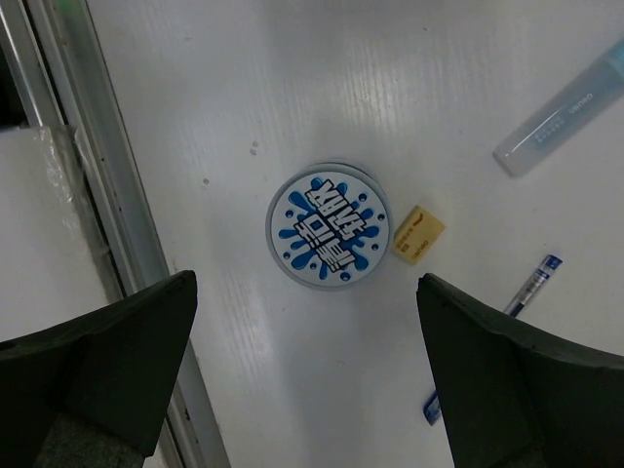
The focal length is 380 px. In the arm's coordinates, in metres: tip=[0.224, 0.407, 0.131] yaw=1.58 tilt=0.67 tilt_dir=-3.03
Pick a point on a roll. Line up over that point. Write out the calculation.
Roll: pixel (329, 231)
Spot straight below the gripper: (316, 251)
Gap right in the picture ≈ 0.006 m
Gap up in the picture ≈ 0.011 m
Picture right, in the arm's axes = (cos(yaw), sin(yaw)) = (cos(1.58), sin(1.58)) = (-0.009, 1.000)
Picture up, in the arm's axes = (-sin(yaw), cos(yaw)) = (-1.000, -0.009)
Move = gap right * picture right + gap up * picture up = 0.006 * (-0.009, 1.000) + 0.011 * (-1.000, -0.009) = (-0.011, 0.006) m
Goal = tip + move = (0.224, 0.407) + (-0.011, 0.006) = (0.213, 0.413) m
Distance to move = sqrt((-0.011)^2 + 0.006^2) = 0.013 m
Already lined up (within 0.02 m)? 0.013 < 0.02, so yes
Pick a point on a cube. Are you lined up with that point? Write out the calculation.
Cube: pixel (418, 236)
Spot straight below the gripper: (316, 251)
Gap right in the picture ≈ 0.060 m
Gap up in the picture ≈ -0.003 m
Picture right, in the arm's axes = (cos(yaw), sin(yaw)) = (cos(1.58), sin(1.58)) = (-0.009, 1.000)
Picture up, in the arm's axes = (-sin(yaw), cos(yaw)) = (-1.000, -0.009)
Move = gap right * picture right + gap up * picture up = 0.060 * (-0.009, 1.000) + (-0.003) * (-1.000, -0.009) = (0.002, 0.060) m
Goal = tip + move = (0.224, 0.407) + (0.002, 0.060) = (0.226, 0.467) m
Distance to move = sqrt(0.002^2 + 0.060^2) = 0.060 m
Lined up (within 0.02 m)? 0.060 >= 0.02, so no
